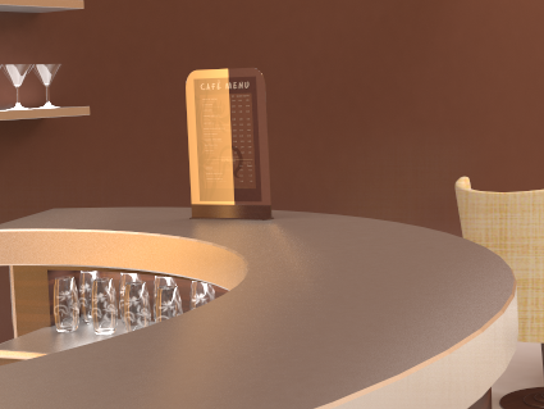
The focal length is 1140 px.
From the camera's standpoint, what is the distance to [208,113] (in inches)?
125

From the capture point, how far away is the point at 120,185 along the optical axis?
510cm

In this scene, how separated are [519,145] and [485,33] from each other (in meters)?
0.72

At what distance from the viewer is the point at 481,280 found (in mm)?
2022

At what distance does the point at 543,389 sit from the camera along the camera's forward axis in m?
5.22

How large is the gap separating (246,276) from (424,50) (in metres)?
4.38

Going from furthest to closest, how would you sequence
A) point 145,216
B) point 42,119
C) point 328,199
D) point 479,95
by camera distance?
point 479,95 → point 328,199 → point 42,119 → point 145,216

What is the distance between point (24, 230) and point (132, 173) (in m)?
1.98

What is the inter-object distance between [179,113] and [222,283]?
9.09ft

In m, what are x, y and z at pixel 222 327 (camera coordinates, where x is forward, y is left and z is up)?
(1.75, 0.07, -0.19)

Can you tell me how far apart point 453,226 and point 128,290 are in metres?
3.86

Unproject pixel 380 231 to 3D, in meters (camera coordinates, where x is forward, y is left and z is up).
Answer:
(2.75, -0.26, -0.07)

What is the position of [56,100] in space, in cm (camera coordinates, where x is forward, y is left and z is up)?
(482, 89, 43)

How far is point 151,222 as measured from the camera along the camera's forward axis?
319 cm

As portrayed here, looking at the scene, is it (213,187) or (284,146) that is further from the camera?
(284,146)

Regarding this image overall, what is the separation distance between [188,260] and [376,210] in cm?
350

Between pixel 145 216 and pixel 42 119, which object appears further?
pixel 42 119

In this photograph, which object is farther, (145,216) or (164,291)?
(145,216)

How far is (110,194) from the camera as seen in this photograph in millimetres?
5065

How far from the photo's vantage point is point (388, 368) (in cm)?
144

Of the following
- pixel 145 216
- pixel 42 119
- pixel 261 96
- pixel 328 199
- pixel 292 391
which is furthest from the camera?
pixel 328 199

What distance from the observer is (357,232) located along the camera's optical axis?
9.03 feet

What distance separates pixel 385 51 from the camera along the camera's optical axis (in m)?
6.21
